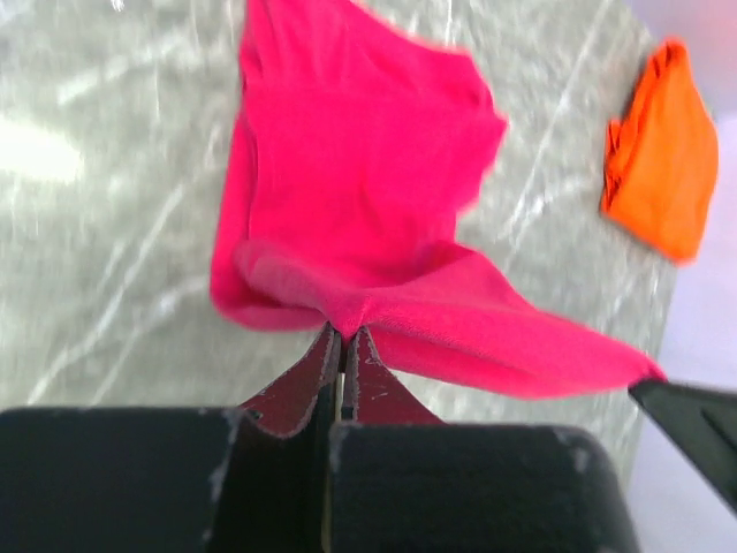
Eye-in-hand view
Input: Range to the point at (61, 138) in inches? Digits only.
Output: 10
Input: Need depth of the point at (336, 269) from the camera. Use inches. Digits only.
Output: 13
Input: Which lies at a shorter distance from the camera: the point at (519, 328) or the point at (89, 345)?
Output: point at (519, 328)
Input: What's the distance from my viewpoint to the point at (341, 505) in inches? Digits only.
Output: 1
